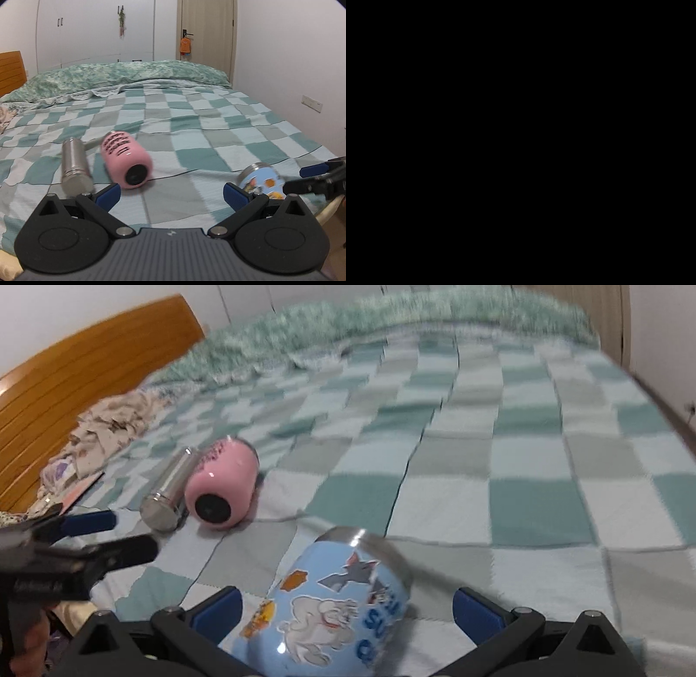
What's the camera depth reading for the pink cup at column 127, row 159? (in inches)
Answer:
10.2
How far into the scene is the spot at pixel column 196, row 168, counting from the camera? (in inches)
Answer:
13.5
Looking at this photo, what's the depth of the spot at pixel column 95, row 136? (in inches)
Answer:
18.1
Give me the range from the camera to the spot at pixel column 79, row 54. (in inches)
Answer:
65.5
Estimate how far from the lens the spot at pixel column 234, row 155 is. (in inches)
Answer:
15.2
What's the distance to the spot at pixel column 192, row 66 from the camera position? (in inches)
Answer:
42.6
